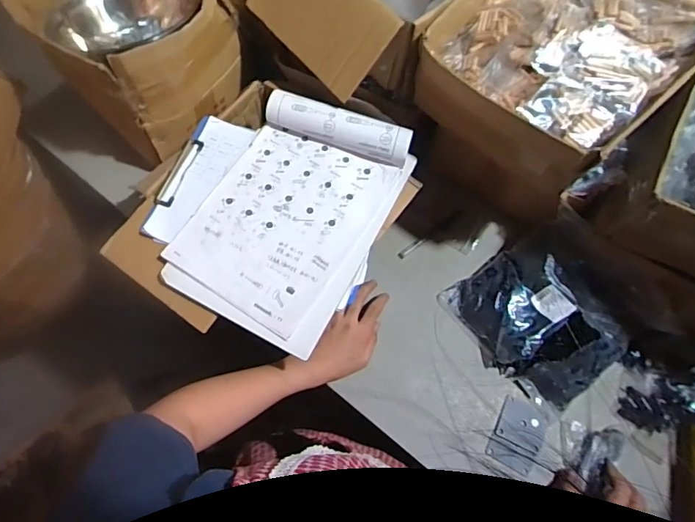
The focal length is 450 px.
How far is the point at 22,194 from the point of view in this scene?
2.772 feet

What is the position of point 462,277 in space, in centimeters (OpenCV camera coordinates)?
(18.9, 2.7, 76.3)

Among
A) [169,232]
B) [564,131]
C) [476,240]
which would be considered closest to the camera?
[564,131]

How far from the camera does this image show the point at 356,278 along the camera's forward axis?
0.60 m

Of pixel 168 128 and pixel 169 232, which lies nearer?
pixel 169 232

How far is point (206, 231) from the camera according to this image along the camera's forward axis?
607mm

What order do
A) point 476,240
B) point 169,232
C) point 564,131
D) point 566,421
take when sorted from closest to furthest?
point 564,131, point 169,232, point 566,421, point 476,240

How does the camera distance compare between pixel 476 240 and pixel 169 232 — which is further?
pixel 476 240

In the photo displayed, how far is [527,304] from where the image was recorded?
2.211ft

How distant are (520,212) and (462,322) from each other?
0.626ft

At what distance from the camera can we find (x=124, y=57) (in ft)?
1.92

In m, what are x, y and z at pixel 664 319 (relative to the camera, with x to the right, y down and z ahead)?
(0.445, 0.082, 0.672)

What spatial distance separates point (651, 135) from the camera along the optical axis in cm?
60.8

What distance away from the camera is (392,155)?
634mm

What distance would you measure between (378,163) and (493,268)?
245 millimetres

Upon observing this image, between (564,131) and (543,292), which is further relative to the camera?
(543,292)

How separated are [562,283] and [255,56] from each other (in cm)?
63.3

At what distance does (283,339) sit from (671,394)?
56.1 cm

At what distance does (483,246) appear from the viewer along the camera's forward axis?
2.516 ft

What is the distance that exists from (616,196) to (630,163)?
5.1cm

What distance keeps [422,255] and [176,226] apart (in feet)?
1.28

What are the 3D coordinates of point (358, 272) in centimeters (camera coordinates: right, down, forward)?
(1.3, 1.5, 60.0)

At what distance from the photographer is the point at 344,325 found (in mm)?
674
